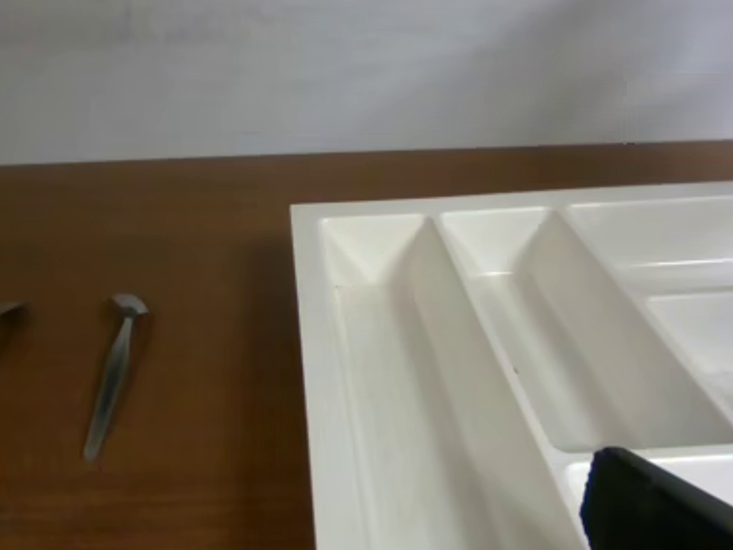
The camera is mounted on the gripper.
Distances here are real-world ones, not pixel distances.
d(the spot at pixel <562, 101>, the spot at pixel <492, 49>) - 88 mm
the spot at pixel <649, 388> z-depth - 324 mm
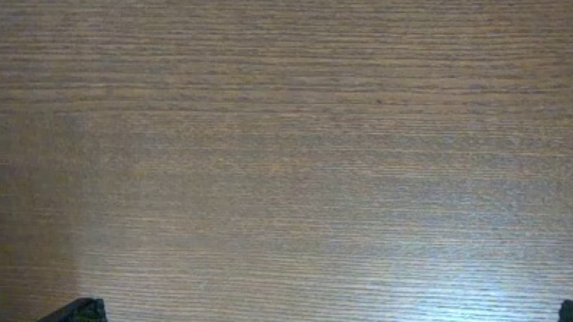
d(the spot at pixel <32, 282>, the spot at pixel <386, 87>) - 253 mm
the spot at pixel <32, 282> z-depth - 313 mm
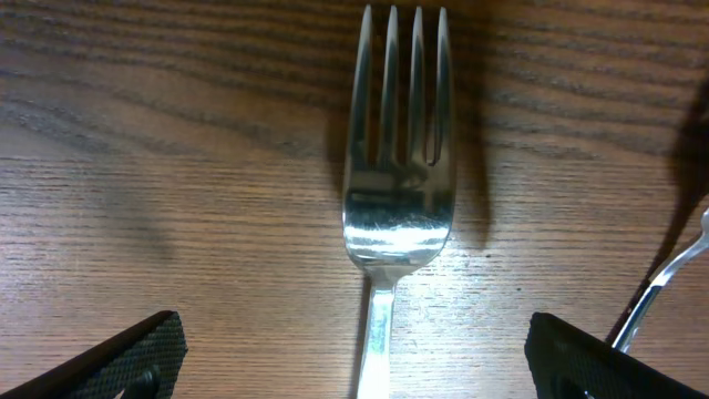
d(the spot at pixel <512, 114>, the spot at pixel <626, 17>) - 32 mm
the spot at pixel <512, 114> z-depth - 92 mm
